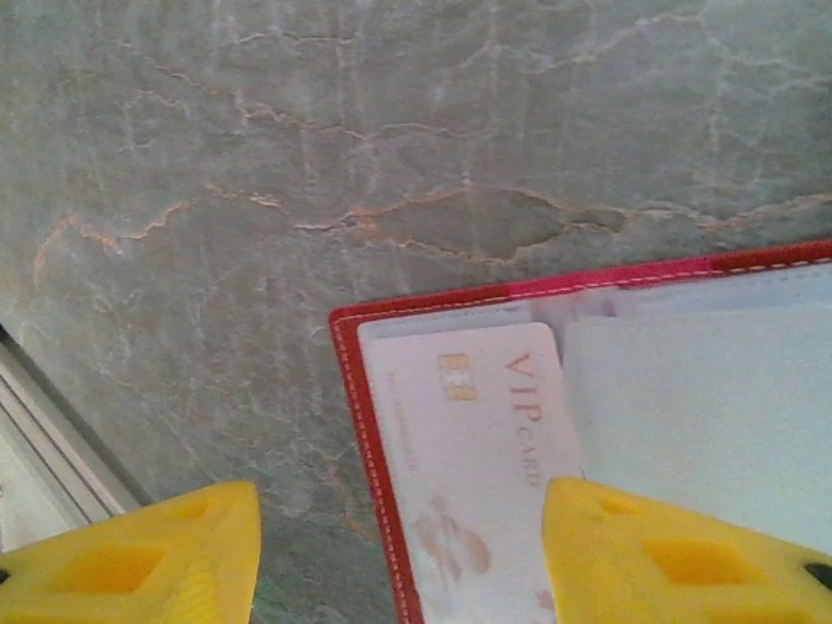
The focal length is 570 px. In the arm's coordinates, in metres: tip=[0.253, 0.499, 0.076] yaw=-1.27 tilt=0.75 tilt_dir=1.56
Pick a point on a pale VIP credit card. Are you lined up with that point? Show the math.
Pale VIP credit card: at (474, 422)
Spot straight below the gripper: (537, 409)
Offset right in the picture: about -0.015 m
Offset up in the picture: about -0.008 m
Picture right, in the arm's axes = (cos(yaw), sin(yaw)) = (cos(-1.27), sin(-1.27)) = (0.296, -0.955)
Picture up, in the arm's axes = (-sin(yaw), cos(yaw)) = (0.955, 0.296)
Move = offset right * picture right + offset up * picture up = -0.015 * (0.296, -0.955) + (-0.008) * (0.955, 0.296) = (-0.012, 0.012) m
Target = tip + move = (0.253, 0.499) + (-0.012, 0.012) = (0.241, 0.511) m
Length of the move = sqrt((-0.012)^2 + 0.012^2) = 0.017 m
Lined up (within 0.02 m)? 0.017 < 0.02, so yes
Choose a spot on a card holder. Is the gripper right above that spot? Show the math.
Card holder: at (797, 280)
Spot straight below the gripper: (537, 409)
Offset right in the picture: about 0.043 m
Offset up in the picture: about 0.035 m
Picture right, in the arm's axes = (cos(yaw), sin(yaw)) = (cos(-1.27), sin(-1.27)) = (0.296, -0.955)
Picture up, in the arm's axes = (-sin(yaw), cos(yaw)) = (0.955, 0.296)
Move = offset right * picture right + offset up * picture up = 0.043 * (0.296, -0.955) + 0.035 * (0.955, 0.296) = (0.046, -0.031) m
Target = tip + move = (0.253, 0.499) + (0.046, -0.031) = (0.299, 0.468) m
Length of the move = sqrt(0.046^2 + (-0.031)^2) = 0.055 m
Lined up (within 0.02 m)? 0.055 >= 0.02, so no
